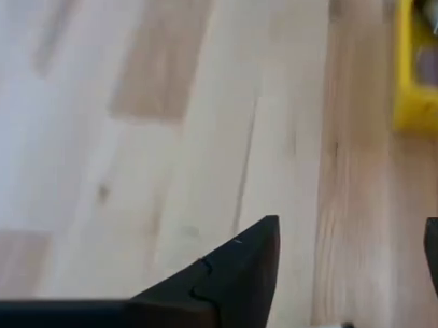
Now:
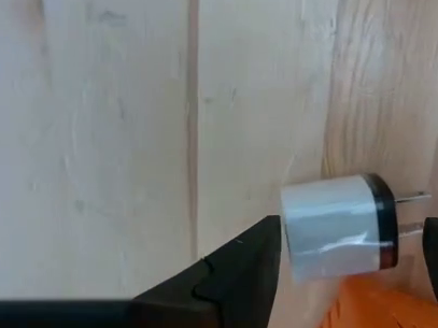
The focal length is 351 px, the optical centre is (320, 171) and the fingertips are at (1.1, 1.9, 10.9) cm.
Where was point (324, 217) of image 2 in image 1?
out of view
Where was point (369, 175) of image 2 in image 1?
[344, 324]
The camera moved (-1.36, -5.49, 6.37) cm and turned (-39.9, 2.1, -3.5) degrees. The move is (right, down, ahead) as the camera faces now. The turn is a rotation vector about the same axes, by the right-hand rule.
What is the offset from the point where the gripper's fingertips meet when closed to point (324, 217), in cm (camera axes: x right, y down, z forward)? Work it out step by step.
Match in image 1: out of view, so can't triangulate
Estimated depth: about 10.6 cm
Right of the camera = (x - centre x) * depth / focal length = (324 - 320) * 10.6 / 351 = 0.1 cm
Down from the camera = (y - centre y) * depth / focal length = (217 - 171) * 10.6 / 351 = 1.4 cm
From the fingertips = (right, down, depth) - fingertips = (0.1, 1.4, 10.6) - (1.1, 1.9, 10.9) = (-1.0, -0.5, -0.3) cm
Between the fingers? yes
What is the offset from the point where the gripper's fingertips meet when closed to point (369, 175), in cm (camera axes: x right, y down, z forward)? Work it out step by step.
Match in image 1: (344, 324)
Lens distortion: small
Corrected for the turn = (344, 324) rotated by (39.9, -2.1, 3.5) degrees = (328, 69)
Shift in y = 69 - 175 = -106 px
Pixels from centre = 69 - 171 = -102 px
Depth = (focal length * move down - pixels from centre * move ahead) / shift = (351 * (-5.49) - (-102) * 6.37) / (-106) = (-1926.99 - (-649.74)) / (-106) = -1277.25 / (-106) = 12.0 cm
Right of the camera = (x - centre x) * depth / focal length = (369 - 320) * 12.0 / 351 = 1.7 cm
Down from the camera = (y - centre y) * depth / focal length = (175 - 171) * 12.0 / 351 = 0.1 cm
From the fingertips = (right, down, depth) - fingertips = (1.7, 0.1, 12.0) - (1.1, 1.9, 10.9) = (0.6, -1.8, 1.1) cm
Between the fingers? no
